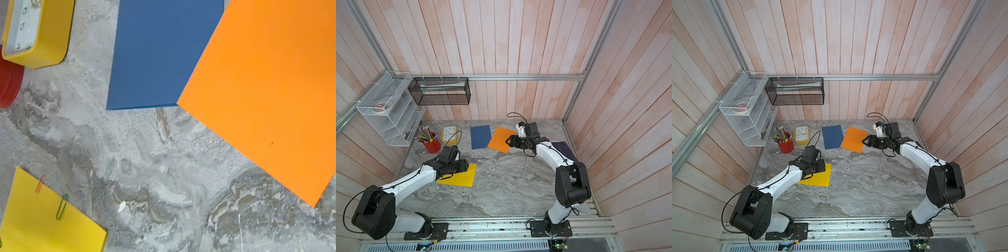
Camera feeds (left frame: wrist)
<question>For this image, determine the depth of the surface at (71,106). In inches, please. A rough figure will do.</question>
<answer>17 inches.</answer>
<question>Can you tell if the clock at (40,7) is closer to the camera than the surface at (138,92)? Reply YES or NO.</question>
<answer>NO.</answer>
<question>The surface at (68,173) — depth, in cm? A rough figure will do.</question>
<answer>42 centimetres.</answer>
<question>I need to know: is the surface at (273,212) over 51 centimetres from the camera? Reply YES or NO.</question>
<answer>NO.</answer>
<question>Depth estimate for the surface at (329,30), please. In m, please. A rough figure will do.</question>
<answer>0.23 metres.</answer>
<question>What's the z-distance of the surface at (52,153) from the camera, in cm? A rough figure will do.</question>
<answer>45 centimetres.</answer>
